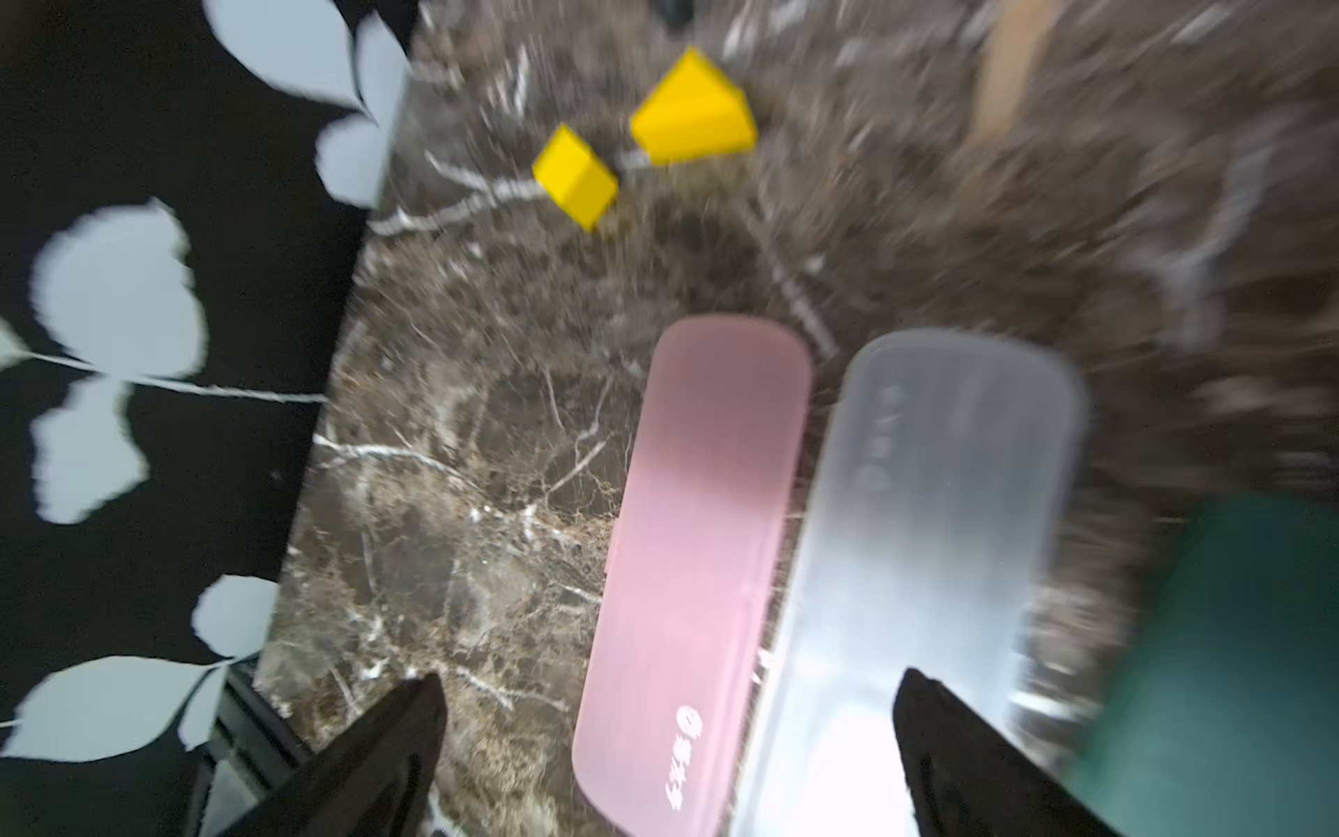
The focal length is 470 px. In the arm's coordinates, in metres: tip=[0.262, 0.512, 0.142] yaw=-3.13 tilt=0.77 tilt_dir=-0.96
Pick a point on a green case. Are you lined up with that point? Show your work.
Green case: at (1211, 754)
Spot straight below the gripper: (798, 599)
Error right in the image: about 0.121 m
Error up in the image: about -0.032 m
Image right, in the arm's axes = (cos(yaw), sin(yaw)) = (cos(-3.13), sin(-3.13)) = (-1.000, -0.012)
Image up, in the arm's axes = (-sin(yaw), cos(yaw)) = (0.012, -1.000)
Move = error right * image right + error up * image up = 0.121 * (-1.000, -0.012) + (-0.032) * (0.012, -1.000) = (-0.121, 0.031) m
Target = tip + move = (0.262, 0.512) + (-0.121, 0.031) = (0.141, 0.543) m
Distance to move = sqrt((-0.121)^2 + 0.031^2) = 0.125 m
Lined up (within 0.02 m)? 0.125 >= 0.02, so no
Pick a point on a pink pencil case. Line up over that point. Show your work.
Pink pencil case: at (694, 545)
Spot straight below the gripper: (798, 599)
Error right in the image: about -0.048 m
Error up in the image: about 0.019 m
Image right, in the arm's axes = (cos(yaw), sin(yaw)) = (cos(-3.13), sin(-3.13)) = (-1.000, -0.012)
Image up, in the arm's axes = (-sin(yaw), cos(yaw)) = (0.012, -1.000)
Move = error right * image right + error up * image up = -0.048 * (-1.000, -0.012) + 0.019 * (0.012, -1.000) = (0.048, -0.018) m
Target = tip + move = (0.262, 0.512) + (0.048, -0.018) = (0.310, 0.494) m
Distance to move = sqrt(0.048^2 + (-0.018)^2) = 0.051 m
Already lined up (within 0.02 m)? 0.051 >= 0.02, so no
